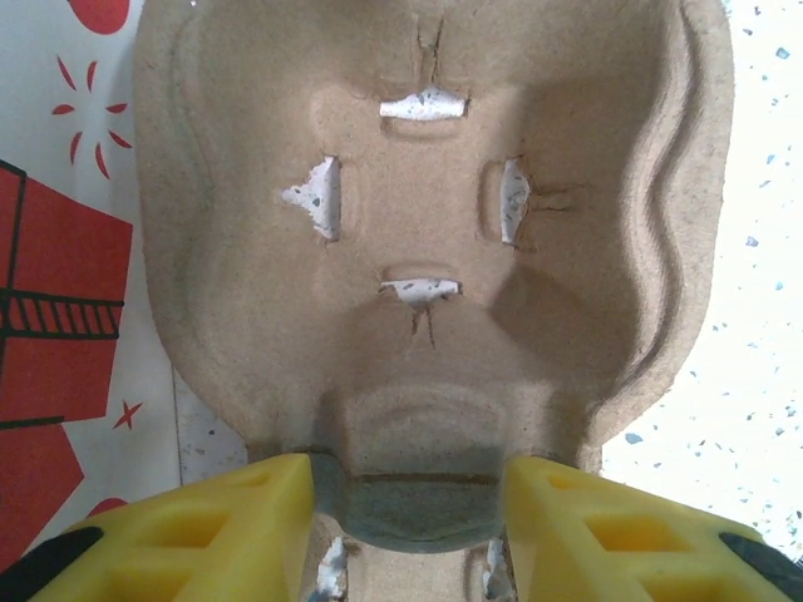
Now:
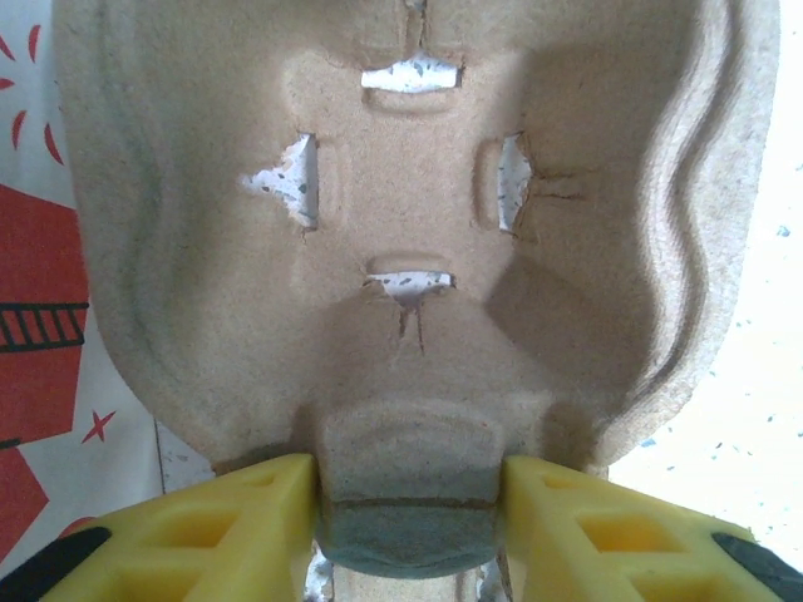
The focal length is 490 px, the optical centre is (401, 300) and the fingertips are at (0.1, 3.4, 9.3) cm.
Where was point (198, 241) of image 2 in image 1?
[241, 242]
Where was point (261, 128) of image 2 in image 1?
[293, 149]
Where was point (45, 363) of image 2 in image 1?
[87, 351]
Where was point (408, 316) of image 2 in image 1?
[420, 317]
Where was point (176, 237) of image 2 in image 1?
[223, 238]
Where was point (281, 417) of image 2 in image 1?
[306, 402]
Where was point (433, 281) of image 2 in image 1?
[442, 289]
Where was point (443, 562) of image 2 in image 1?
[452, 536]
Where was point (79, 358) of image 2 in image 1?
[114, 350]
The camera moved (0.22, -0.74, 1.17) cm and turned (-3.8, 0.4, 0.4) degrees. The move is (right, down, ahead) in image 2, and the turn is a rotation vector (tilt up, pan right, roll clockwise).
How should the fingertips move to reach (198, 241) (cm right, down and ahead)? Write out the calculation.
In image 1: (241, 242)
Lens distortion: small
With the camera's turn undone = (241, 242) rotated by (3.8, -0.4, -0.4) degrees = (235, 210)
Parallax in x = 235 - 198 = 37 px
Pixels from centre = 235 - 401 = -166 px
Depth = (focal length * move right - pixels from centre * move ahead) / parallax = (490 * 0.22 - (-166) * 1.17) / 37 = (107.8 - (-194.22)) / 37 = 302.02 / 37 = 8.2 cm
Right of the camera = (x - centre x) * depth / focal length = (198 - 401) * 8.2 / 490 = -3.4 cm
Down from the camera = (y - centre y) * depth / focal length = (241 - 300) * 8.2 / 490 = -1.0 cm
From the fingertips = (right, down, depth) - fingertips = (-3.4, -1.0, 8.2) - (0.1, 3.4, 9.3) = (-3.5, -4.4, -1.1) cm
Between the fingers? no
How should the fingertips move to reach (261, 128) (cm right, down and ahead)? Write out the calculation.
In image 1: (293, 149)
Lens distortion: small
With the camera's turn undone = (293, 149) rotated by (3.8, -0.4, -0.4) degrees = (286, 113)
Parallax in x = 286 - 261 = 25 px
Pixels from centre = 286 - 401 = -115 px
Depth = (focal length * move right - pixels from centre * move ahead) / parallax = (490 * 0.22 - (-115) * 1.17) / 25 = (107.8 - (-134.55)) / 25 = 242.35 / 25 = 9.7 cm
Right of the camera = (x - centre x) * depth / focal length = (261 - 401) * 9.7 / 490 = -2.8 cm
Down from the camera = (y - centre y) * depth / focal length = (128 - 300) * 9.7 / 490 = -3.4 cm
From the fingertips = (right, down, depth) - fingertips = (-2.8, -3.4, 9.7) - (0.1, 3.4, 9.3) = (-2.9, -6.8, 0.4) cm
Between the fingers? no
